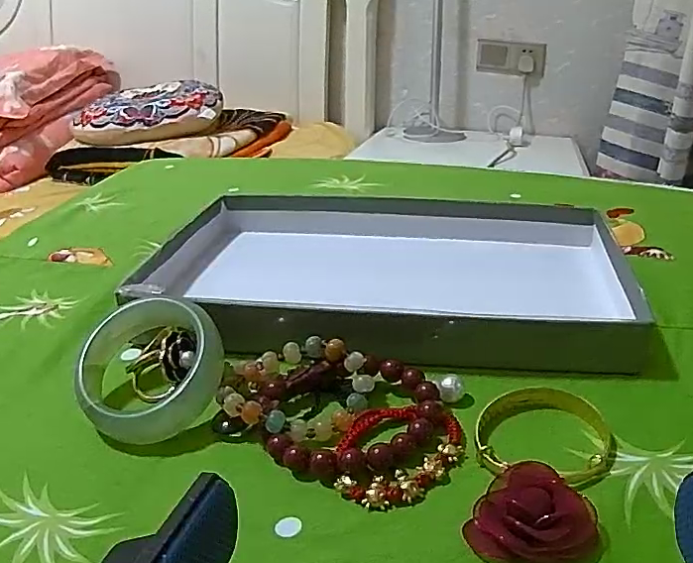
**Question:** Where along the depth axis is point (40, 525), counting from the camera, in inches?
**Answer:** Somewhere near 8.7 inches.

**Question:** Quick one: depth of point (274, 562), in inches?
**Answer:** It's roughly 8.0 inches from the lens.

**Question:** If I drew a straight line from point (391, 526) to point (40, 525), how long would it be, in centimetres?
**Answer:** 14.8 centimetres or so.

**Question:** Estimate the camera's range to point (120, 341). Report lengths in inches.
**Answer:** It's 11.9 inches away.

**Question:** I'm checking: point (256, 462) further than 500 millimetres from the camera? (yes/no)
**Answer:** no

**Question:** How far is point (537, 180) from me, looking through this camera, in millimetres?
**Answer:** Roughly 603 millimetres.

